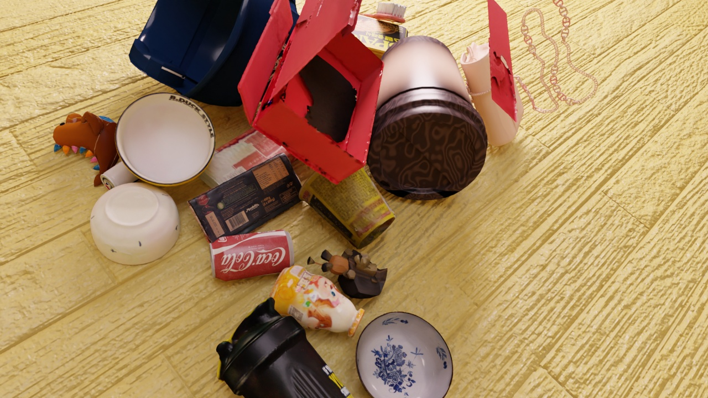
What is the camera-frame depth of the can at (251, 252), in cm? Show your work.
Opposite edges: (211, 261), (293, 250)
Physical size across the line of sight ≈ 10.2 cm
Size in pixels = √((293 - 211)² + (261 - 250)²) = 83 px
Focal length ≈ 510 px
Distance = focal length · physical size / size in pixels = 510 · 10.2 / 83 = 62.7 cm
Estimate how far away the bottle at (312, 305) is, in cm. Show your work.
Opposite edges: (275, 282), (358, 324)
Physical size across the line of sight ≈ 11.0 cm
Size in pixels = √((358 - 275)² + (324 - 282)²) = 93 px
Distance = focal length · physical size / size in pixels = 510 · 11.0 / 93 = 60.3 cm
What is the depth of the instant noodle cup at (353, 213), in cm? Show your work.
Opposite edges: (313, 173), (381, 234)
Physical size across the line of sight ≈ 12.1 cm
Size in pixels = √((381 - 313)² + (234 - 173)²) = 91 px
Distance = focal length · physical size / size in pixels = 510 · 12.1 / 91 = 67.8 cm
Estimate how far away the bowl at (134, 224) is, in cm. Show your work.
Opposite edges: (90, 223), (180, 223)
Physical size across the line of sight ≈ 11.1 cm
Size in pixels = 180 - 90 = 90 px
Distance = focal length · physical size / size in pixels = 510 · 11.1 / 90 = 62.9 cm
